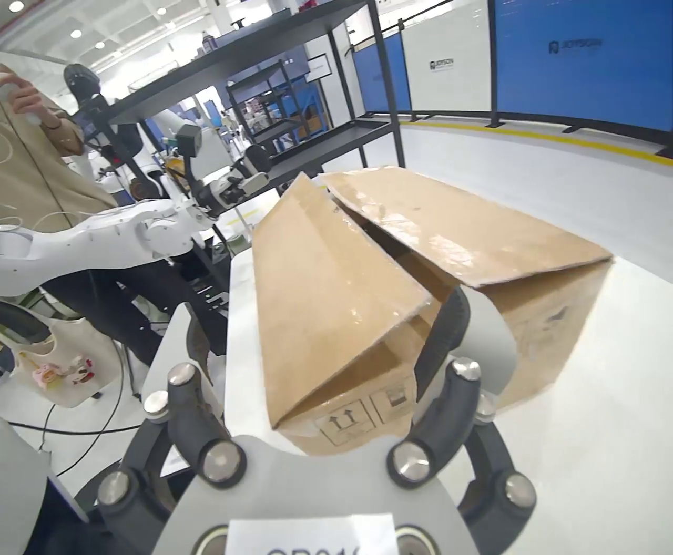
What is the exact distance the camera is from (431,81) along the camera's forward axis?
2.702 m

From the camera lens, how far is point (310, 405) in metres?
0.147

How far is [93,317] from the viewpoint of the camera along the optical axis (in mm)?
818

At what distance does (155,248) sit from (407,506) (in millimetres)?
577

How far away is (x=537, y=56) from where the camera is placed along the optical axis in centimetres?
174.9

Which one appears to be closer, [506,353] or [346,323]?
[506,353]

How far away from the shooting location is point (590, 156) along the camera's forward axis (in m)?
1.470

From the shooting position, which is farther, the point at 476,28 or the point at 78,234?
the point at 476,28

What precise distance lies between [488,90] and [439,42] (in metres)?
0.750

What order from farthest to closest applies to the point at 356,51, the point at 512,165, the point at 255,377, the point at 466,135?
the point at 356,51 > the point at 466,135 > the point at 512,165 > the point at 255,377

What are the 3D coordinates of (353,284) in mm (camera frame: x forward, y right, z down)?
(167, 19, 3)

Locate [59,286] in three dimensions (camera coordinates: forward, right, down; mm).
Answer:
(723, -779, 8)

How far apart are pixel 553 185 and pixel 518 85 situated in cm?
133.7

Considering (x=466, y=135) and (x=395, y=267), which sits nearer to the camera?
(x=395, y=267)

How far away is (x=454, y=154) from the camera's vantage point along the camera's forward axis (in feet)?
6.945

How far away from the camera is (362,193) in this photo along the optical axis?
0.285 meters

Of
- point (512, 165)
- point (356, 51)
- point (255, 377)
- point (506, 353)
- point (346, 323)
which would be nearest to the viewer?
point (506, 353)

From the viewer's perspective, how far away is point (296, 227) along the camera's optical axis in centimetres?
26.8

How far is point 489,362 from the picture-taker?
2.97 inches

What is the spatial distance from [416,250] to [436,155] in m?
2.534

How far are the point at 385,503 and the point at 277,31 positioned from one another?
0.923 metres

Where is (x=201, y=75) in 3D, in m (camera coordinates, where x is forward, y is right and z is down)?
(0.667, -0.341, -0.578)

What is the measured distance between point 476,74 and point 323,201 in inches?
123.37
